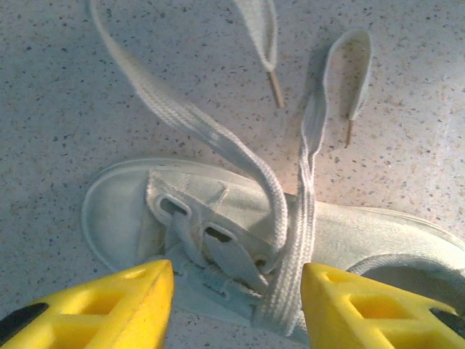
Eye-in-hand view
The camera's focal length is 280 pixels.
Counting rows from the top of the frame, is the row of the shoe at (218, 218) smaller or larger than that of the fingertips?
smaller
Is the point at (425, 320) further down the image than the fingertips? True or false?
true
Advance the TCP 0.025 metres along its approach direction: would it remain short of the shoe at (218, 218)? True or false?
true
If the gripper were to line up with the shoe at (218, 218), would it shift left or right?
left
